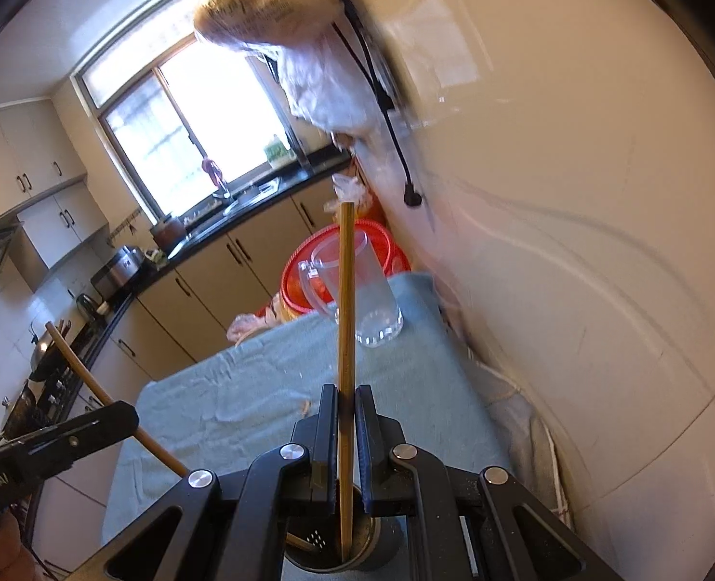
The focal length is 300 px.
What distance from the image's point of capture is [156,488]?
13.05 inches

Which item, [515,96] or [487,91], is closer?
[515,96]

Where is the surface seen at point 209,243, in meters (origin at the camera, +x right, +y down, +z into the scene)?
(-0.738, -0.252, 1.348)

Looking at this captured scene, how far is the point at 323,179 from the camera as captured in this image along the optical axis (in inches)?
51.54

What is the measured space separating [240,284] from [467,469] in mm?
1476

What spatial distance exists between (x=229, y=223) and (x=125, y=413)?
138.2 cm

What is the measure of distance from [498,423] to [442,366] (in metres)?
0.168

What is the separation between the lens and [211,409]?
448 mm

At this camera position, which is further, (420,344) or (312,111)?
(312,111)

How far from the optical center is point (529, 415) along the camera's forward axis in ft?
1.242

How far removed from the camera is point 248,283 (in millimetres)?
1507

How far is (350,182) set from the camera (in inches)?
43.89

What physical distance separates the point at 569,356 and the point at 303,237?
1.324 m

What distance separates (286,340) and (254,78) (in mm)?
1815

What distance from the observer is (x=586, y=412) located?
0.240m

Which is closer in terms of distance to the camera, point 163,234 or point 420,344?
point 420,344

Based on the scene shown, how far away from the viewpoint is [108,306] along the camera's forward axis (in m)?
1.351

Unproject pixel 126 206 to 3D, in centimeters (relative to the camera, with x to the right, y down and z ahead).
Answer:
(-162.0, -64.4, 157.0)

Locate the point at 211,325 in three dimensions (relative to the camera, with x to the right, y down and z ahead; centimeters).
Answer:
(-86.3, 19.9, 159.5)

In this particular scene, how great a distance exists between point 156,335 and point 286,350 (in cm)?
143.6

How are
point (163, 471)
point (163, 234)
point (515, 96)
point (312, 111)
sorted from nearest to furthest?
1. point (515, 96)
2. point (163, 471)
3. point (312, 111)
4. point (163, 234)

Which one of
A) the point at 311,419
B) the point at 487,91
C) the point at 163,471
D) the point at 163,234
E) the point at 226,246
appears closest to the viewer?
the point at 311,419

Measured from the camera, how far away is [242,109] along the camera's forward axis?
154.8cm
